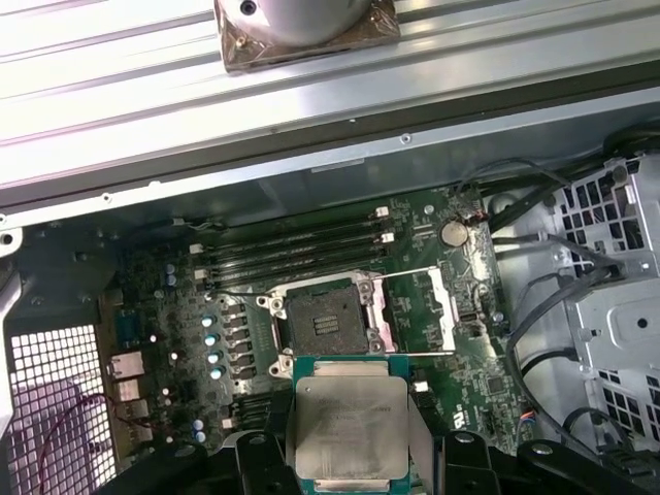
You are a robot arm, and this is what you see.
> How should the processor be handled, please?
Please hold it by its edges and avoid touching the contacts on its underside.
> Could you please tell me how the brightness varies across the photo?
The metal at the top left is very bright and washed out, while the lower area is darker.
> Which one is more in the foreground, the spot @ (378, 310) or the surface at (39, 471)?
Pretty sure it's the surface at (39, 471).
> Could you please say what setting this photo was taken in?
Inside an open computer case
